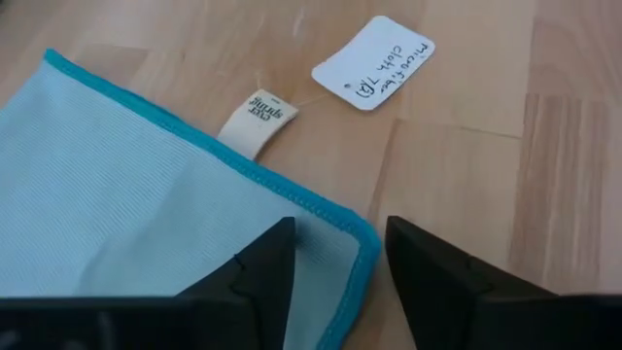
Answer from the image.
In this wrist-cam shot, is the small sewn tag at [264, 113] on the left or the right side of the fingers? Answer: Left.
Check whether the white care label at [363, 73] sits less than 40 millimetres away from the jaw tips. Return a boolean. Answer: False
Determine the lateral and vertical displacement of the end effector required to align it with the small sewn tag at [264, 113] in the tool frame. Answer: Left 1.2 inches, up 1.4 inches.
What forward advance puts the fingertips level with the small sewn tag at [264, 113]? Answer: 1.5 inches.
